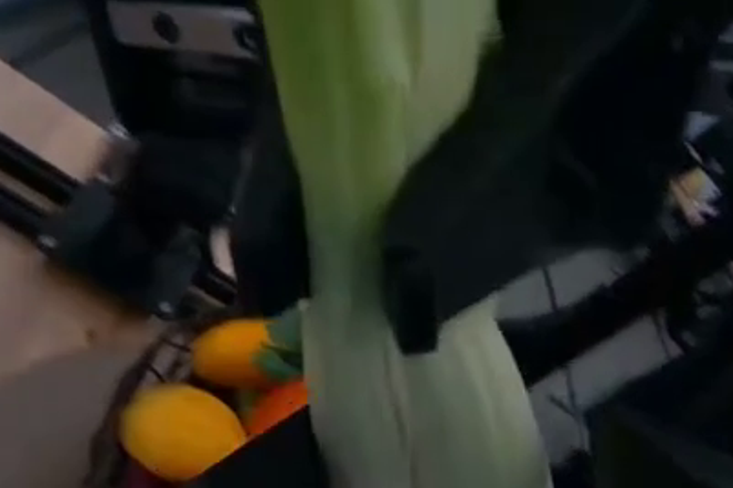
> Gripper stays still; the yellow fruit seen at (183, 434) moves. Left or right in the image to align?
right
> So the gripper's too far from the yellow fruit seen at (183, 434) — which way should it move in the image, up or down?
down
